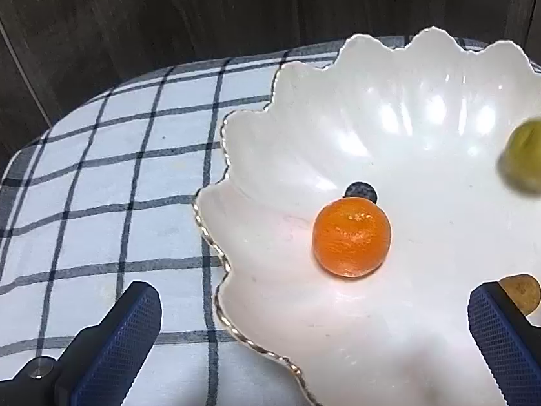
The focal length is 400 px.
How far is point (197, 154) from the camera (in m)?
0.312
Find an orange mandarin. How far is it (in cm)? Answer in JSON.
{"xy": [352, 238], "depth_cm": 20.9}
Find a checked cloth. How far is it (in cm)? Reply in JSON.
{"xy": [86, 201], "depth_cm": 28.2}
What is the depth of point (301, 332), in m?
0.188
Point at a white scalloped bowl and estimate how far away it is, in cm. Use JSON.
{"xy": [448, 355], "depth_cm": 18.8}
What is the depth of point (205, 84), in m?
0.375
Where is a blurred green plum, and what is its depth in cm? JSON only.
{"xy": [537, 156], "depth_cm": 23.4}
